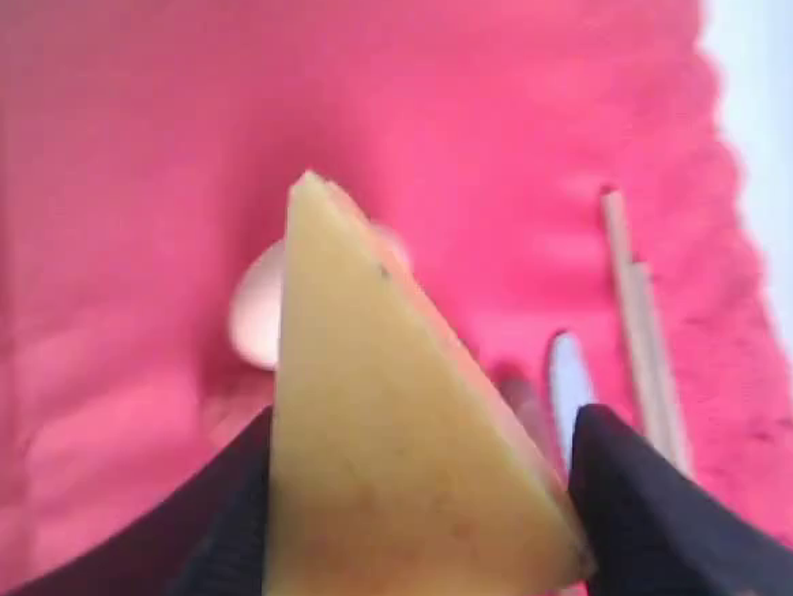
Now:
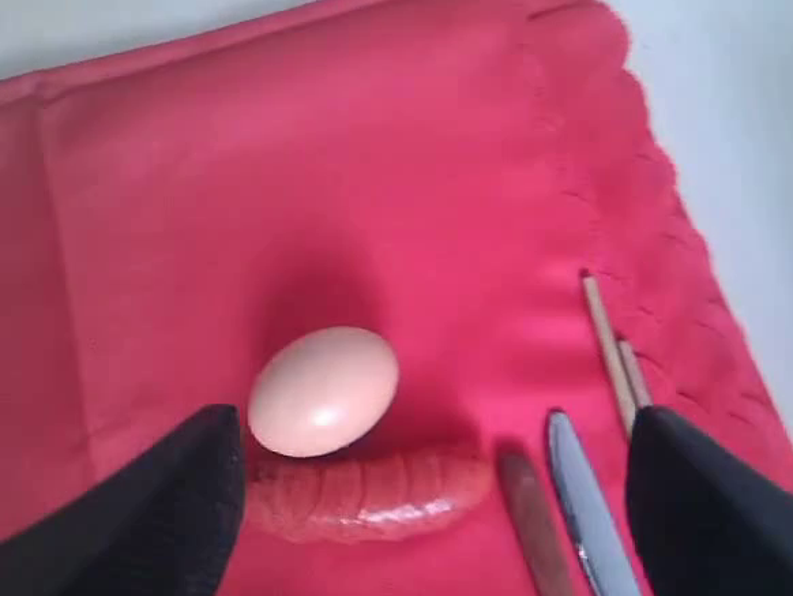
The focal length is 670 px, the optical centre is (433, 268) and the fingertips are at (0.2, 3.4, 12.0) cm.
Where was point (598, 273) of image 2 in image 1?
[623, 188]
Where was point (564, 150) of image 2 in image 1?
[604, 54]
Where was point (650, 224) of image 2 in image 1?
[685, 142]
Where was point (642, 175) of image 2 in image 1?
[684, 89]
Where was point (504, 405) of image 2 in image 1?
[509, 322]
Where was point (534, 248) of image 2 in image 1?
[557, 157]
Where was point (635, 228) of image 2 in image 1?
[668, 145]
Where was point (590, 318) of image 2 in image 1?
[606, 237]
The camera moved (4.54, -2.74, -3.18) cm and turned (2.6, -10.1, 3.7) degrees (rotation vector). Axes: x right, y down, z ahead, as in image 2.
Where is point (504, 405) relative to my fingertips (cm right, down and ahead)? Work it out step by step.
Same point in image 1: (509, 322)
Lens distortion: small
Corrected for the turn = (509, 322) rotated by (-2.6, 10.1, -3.7) degrees = (638, 346)
Parallax in x = 638 - 504 = 134 px
Pixels from centre = 638 - 433 = 205 px
Depth = (focal length * move right - pixels from centre * move ahead) / parallax = (670 * 4.54 - 205 * (-3.18)) / 134 = (3041.8 - (-651.9)) / 134 = 3693.7 / 134 = 27.6 cm
Right of the camera = (x - centre x) * depth / focal length = (504 - 433) * 27.6 / 670 = 2.9 cm
Down from the camera = (y - centre y) * depth / focal length = (405 - 268) * 27.6 / 670 = 5.6 cm
From the fingertips = (right, down, depth) - fingertips = (2.9, 5.6, 27.6) - (0.2, 3.4, 12.0) = (2.7, 2.2, 15.6) cm
Would closing now pinch that exact spot? no
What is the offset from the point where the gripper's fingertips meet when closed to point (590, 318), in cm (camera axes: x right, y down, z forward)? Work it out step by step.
Same point in image 1: (606, 237)
Lens distortion: small
Corrected for the turn = (606, 237) rotated by (-2.6, 10.1, -3.7) degrees = (737, 251)
Parallax in x = 737 - 590 = 147 px
Pixels from centre = 737 - 433 = 304 px
Depth = (focal length * move right - pixels from centre * move ahead) / parallax = (670 * 4.54 - 304 * (-3.18)) / 147 = (3041.8 - (-966.72)) / 147 = 4008.52 / 147 = 27.3 cm
Right of the camera = (x - centre x) * depth / focal length = (590 - 433) * 27.3 / 670 = 6.4 cm
Down from the camera = (y - centre y) * depth / focal length = (318 - 268) * 27.3 / 670 = 2.0 cm
From the fingertips = (right, down, depth) - fingertips = (6.4, 2.0, 27.3) - (0.2, 3.4, 12.0) = (6.2, -1.4, 15.3) cm
Would closing now pinch that exact spot? no
